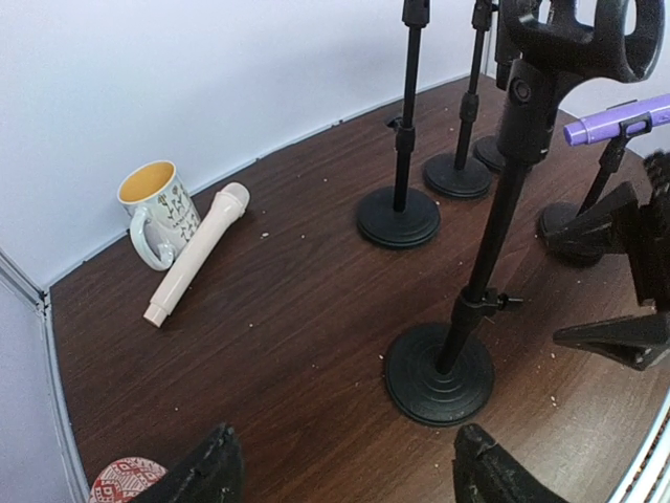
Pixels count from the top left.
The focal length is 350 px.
Prompt: how much to nudge the hand left or right for the microphone at pixel (631, 119)
Answer in cm. Number only. Count right as positive.
Response: 30.8

Prompt: the depth at the microphone at pixel (631, 119) in cm? Number only.
Response: 27.3

Prompt: the near-upright stand at pixel (438, 367) less than 40 centimeters from the end effector fingertips
Answer yes or no.
Response: Yes

Prompt: Vertically, in the tool's frame, how far is it from the tool tip's line to the microphone at pixel (631, 119) in cm? Number only. Use signs: + is up.
Response: 11.5

